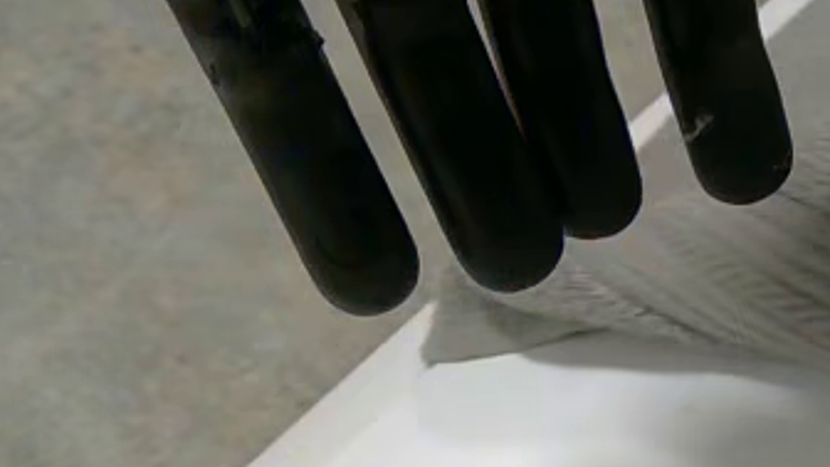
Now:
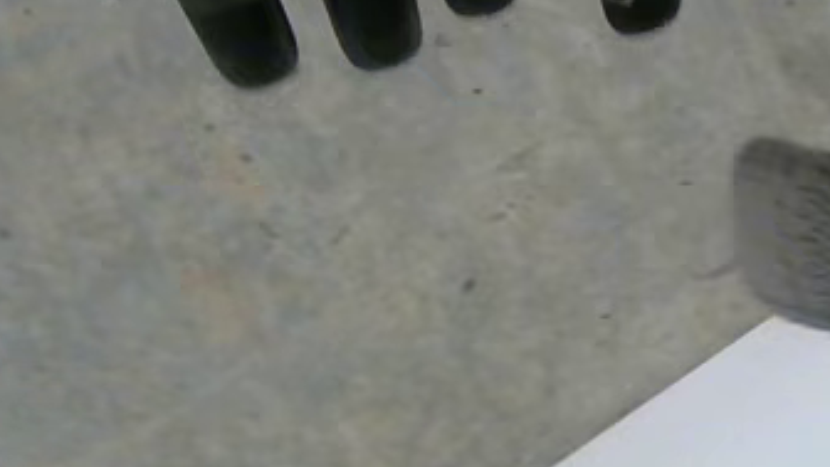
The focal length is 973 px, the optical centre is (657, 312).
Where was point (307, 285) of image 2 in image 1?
[215, 152]
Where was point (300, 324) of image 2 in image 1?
[217, 187]
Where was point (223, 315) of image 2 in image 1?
[149, 188]
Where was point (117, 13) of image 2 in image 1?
out of view
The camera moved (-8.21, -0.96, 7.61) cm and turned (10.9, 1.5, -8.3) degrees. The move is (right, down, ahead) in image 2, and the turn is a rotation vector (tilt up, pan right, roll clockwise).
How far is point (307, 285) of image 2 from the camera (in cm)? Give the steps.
In image 1: (215, 152)
Lens distortion: small
With the camera's turn undone = (215, 152) rotated by (-10.9, -1.5, 8.3) degrees = (207, 274)
Disparity in x = 207 - 307 = -100 px
Pixels from centre = 207 - 657 = -450 px
Depth = (focal length * move right - pixels from centre * move ahead) / disparity = (973 * (-8.21) - (-450) * 7.61) / (-100) = (-7988.33 - (-3424.5)) / (-100) = -4563.83 / (-100) = 45.6 cm
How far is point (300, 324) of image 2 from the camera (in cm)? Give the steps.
In image 1: (217, 187)
Lens distortion: small
With the camera's turn undone = (217, 187) rotated by (-10.9, -1.5, 8.3) degrees = (201, 308)
Disparity in x = 201 - 300 = -99 px
Pixels from centre = 201 - 657 = -456 px
Depth = (focal length * move right - pixels from centre * move ahead) / disparity = (973 * (-8.21) - (-456) * 7.61) / (-99) = (-7988.33 - (-3470.16)) / (-99) = -4518.17 / (-99) = 45.6 cm
